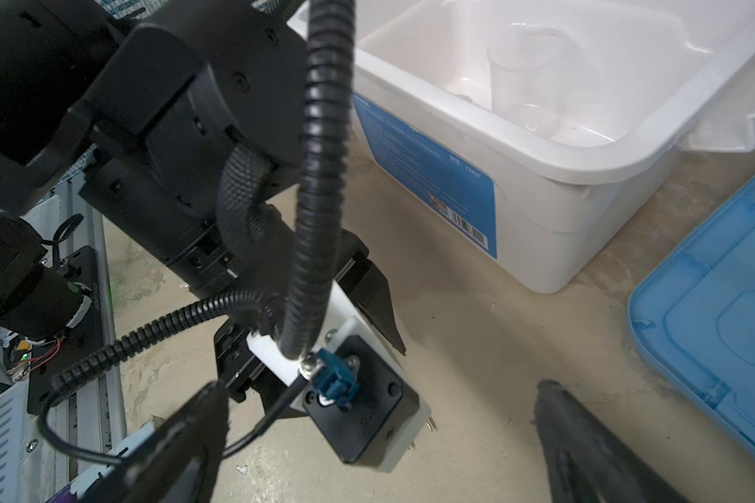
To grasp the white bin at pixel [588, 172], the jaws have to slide right.
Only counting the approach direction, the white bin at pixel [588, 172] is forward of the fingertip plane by 0.073 m.
